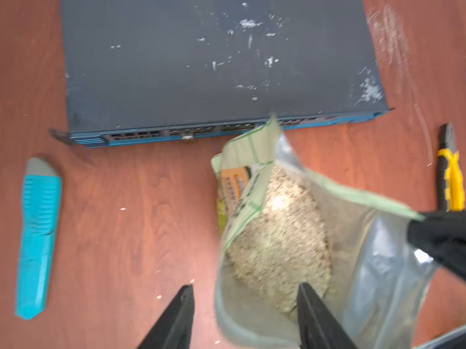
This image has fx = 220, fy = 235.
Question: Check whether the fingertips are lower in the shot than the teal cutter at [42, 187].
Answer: yes

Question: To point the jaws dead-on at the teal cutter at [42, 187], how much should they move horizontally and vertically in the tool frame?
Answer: 229 millimeters left / 41 millimeters down

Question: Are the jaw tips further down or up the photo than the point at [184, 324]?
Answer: up

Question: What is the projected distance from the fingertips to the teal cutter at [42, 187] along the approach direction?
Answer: 146 millimeters

